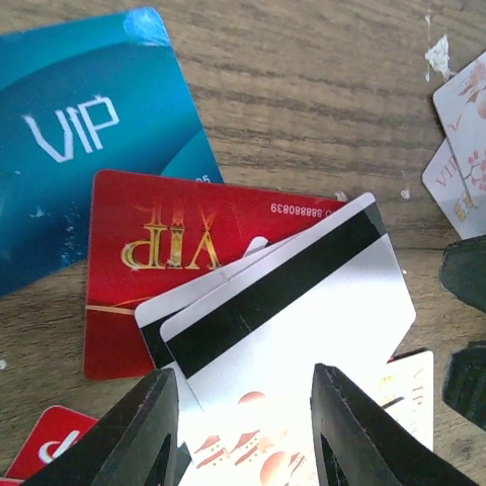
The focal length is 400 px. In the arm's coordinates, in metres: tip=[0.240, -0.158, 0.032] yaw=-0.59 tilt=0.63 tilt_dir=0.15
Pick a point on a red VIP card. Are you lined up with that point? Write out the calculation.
Red VIP card: at (149, 254)
Where the gripper would land if lowered vertically: (210, 365)
Error right in the image ≈ -0.017 m
Error up in the image ≈ 0.033 m
Image right, in the arm's axes = (cos(yaw), sin(yaw)) = (cos(-0.59), sin(-0.59)) = (0.831, -0.556)
Image up, in the arm's axes = (-sin(yaw), cos(yaw)) = (0.556, 0.831)
Move = error right * image right + error up * image up = -0.017 * (0.831, -0.556) + 0.033 * (0.556, 0.831) = (0.004, 0.037) m
Target = tip + move = (0.240, -0.158) + (0.004, 0.037) = (0.244, -0.121) m
Distance to move = sqrt(0.004^2 + 0.037^2) = 0.037 m
Lined up (within 0.02 m)? 0.037 >= 0.02, so no
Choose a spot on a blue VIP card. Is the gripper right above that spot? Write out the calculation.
Blue VIP card: at (37, 152)
Where the gripper would land if lowered vertically: (210, 365)
Error right in the image ≈ -0.043 m
Error up in the image ≈ 0.058 m
Image right, in the arm's axes = (cos(yaw), sin(yaw)) = (cos(-0.59), sin(-0.59)) = (0.831, -0.556)
Image up, in the arm's axes = (-sin(yaw), cos(yaw)) = (0.556, 0.831)
Move = error right * image right + error up * image up = -0.043 * (0.831, -0.556) + 0.058 * (0.556, 0.831) = (-0.003, 0.072) m
Target = tip + move = (0.240, -0.158) + (-0.003, 0.072) = (0.237, -0.086) m
Distance to move = sqrt((-0.003)^2 + 0.072^2) = 0.072 m
Lined up (within 0.02 m)? 0.072 >= 0.02, so no
